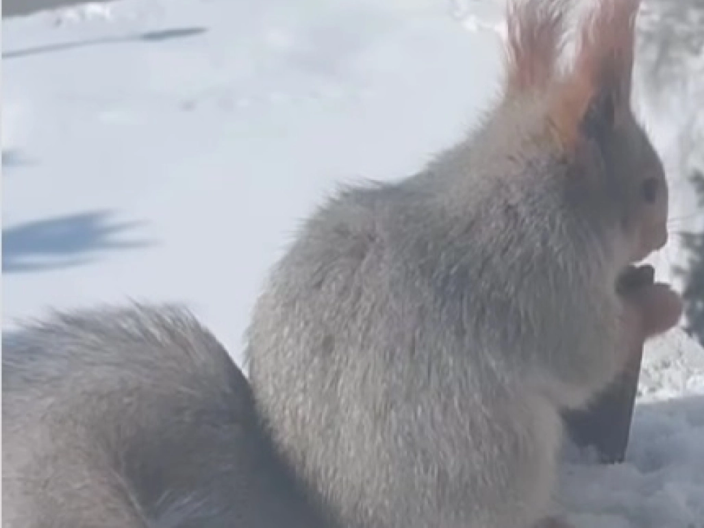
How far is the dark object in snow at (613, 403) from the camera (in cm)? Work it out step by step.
Edges: (639, 347), (619, 462)
Physical size ~ 4.2 cm
Apparent size = sqrt((639 - 619)**2 + (462 - 347)**2) = 117 px
Focal length ~ 3760 px
Depth = focal length * physical size / apparent size = 3760 * 4.2 / 117 = 135.0 cm
